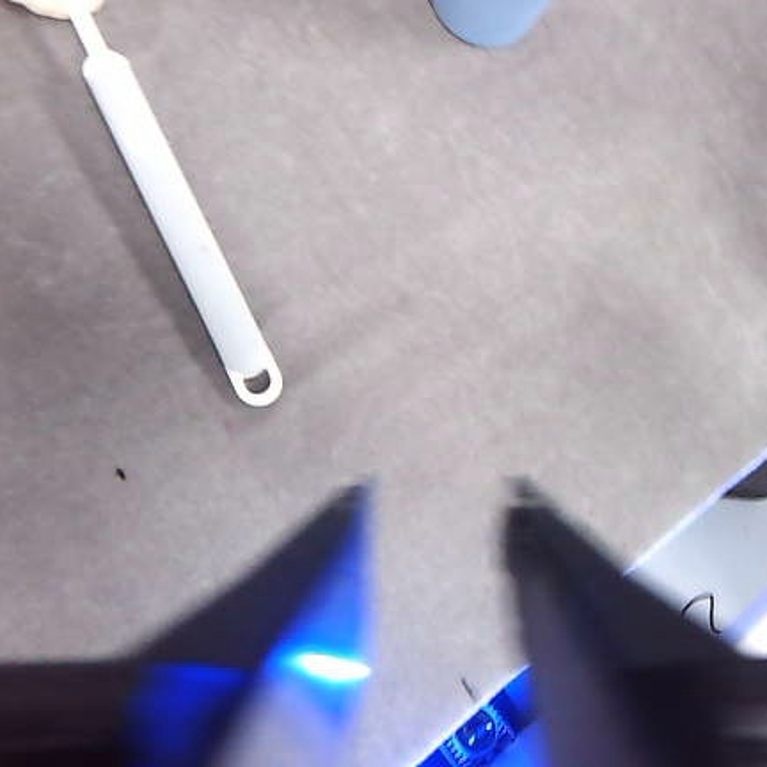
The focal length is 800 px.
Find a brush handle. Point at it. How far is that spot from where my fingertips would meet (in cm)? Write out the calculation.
Where the fingertips would meet: pixel (437, 505), depth ≈ 13.3 cm
Brush handle: pixel (237, 336), depth ≈ 32.9 cm
Forward = object depth - fingertip depth = 32.9 - 13.3 = 19.6 cm
Right of the fingertips ≈ -8.2 cm
Down from the fingertips ≈ -2.9 cm
Straight-line distance = sqrt(forward^2 + right^2 + down^2) = sqrt(19.6^2 + (-8.2)^2 + (-2.9)^2) = 21.4 cm
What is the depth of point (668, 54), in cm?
46.0
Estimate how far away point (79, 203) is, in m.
0.347
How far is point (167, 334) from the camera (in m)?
0.337
